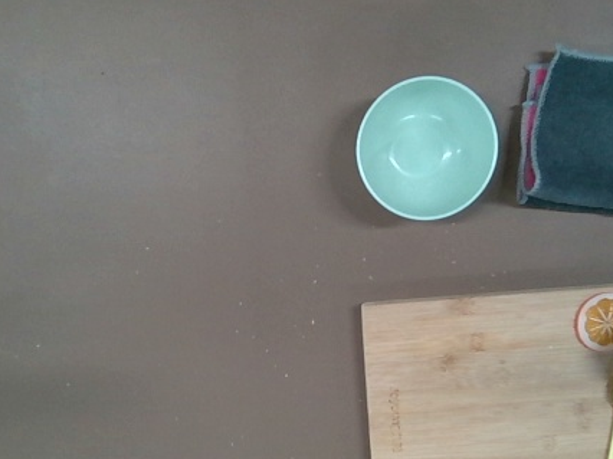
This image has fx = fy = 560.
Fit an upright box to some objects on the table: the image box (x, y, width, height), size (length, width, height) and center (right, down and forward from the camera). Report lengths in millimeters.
mint green bowl: [357, 76, 141, 144]; [118, 115, 49]; [104, -71, 508] mm

